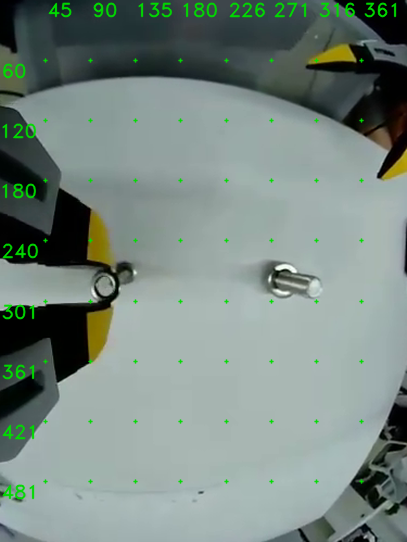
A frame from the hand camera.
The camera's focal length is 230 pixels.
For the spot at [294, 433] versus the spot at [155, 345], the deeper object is the spot at [294, 433].
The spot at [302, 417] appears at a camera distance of 10.6 in.
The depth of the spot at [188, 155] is 8.1 in.
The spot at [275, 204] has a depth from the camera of 9.0 in.
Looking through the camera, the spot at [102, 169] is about 7.4 in away.
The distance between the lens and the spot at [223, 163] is 8.4 in.
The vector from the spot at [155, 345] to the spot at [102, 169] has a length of 7.0 in.
